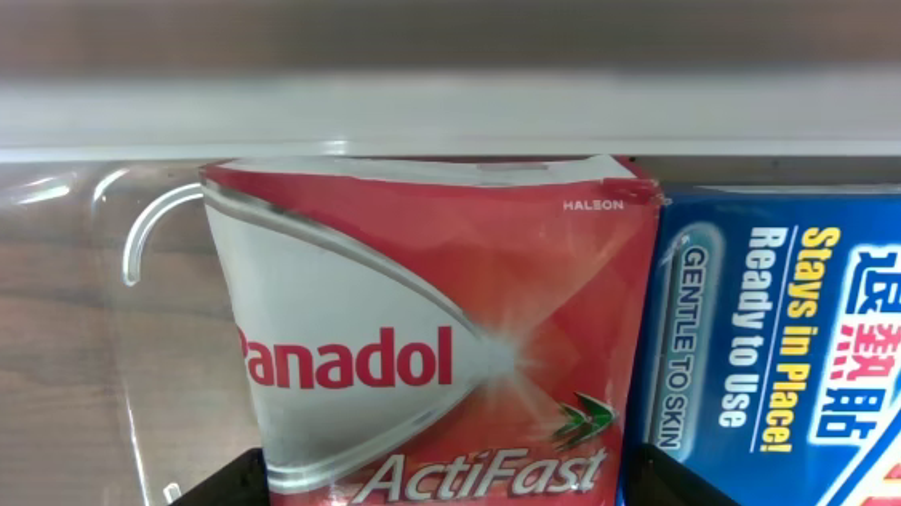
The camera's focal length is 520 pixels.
in-plane offset from the gripper's centerline to the blue box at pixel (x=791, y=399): right by 6.3 centimeters; up by 1.5 centimeters
